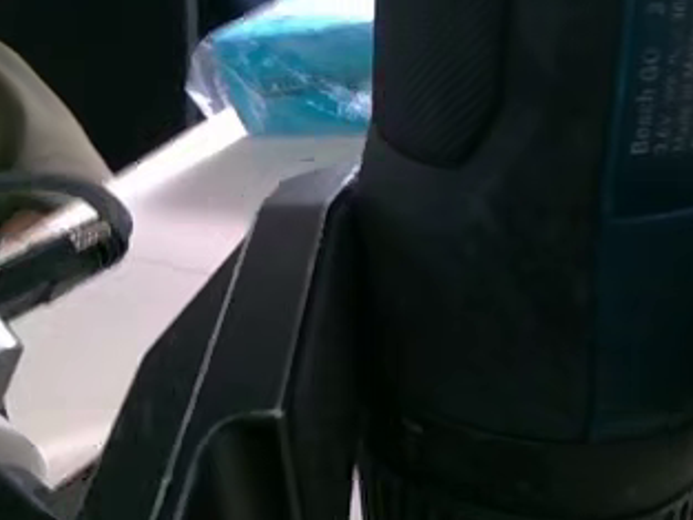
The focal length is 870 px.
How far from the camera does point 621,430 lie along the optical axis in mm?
78

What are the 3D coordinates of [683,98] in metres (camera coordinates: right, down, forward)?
(0.027, -0.013, 0.065)

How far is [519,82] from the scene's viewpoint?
0.07 meters

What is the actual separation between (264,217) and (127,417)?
2.2cm

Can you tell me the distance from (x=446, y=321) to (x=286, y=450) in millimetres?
22

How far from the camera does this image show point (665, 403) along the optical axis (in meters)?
0.08

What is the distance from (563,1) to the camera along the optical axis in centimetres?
6.2

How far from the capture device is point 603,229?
0.07 m

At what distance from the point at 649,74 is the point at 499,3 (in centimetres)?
1.3

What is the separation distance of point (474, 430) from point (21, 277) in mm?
122

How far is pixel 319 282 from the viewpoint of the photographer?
0.07 metres

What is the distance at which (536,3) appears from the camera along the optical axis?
0.207 feet

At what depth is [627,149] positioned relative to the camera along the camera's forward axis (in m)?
0.07

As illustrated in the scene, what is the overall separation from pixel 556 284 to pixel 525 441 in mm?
16

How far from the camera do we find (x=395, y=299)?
0.267ft

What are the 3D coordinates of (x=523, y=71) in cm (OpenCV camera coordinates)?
(1.4, -1.5, 6.6)

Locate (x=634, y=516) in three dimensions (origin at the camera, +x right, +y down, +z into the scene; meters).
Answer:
(0.026, 0.024, 0.080)
